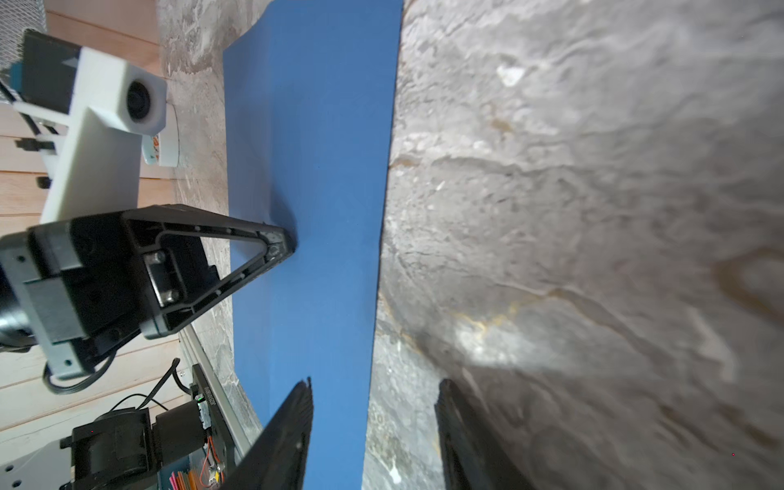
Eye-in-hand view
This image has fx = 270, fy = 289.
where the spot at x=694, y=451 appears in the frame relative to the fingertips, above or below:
Below.
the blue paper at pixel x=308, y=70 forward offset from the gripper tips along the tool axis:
0.099 meters.
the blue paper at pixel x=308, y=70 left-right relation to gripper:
Left.
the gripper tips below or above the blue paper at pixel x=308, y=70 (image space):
Below.
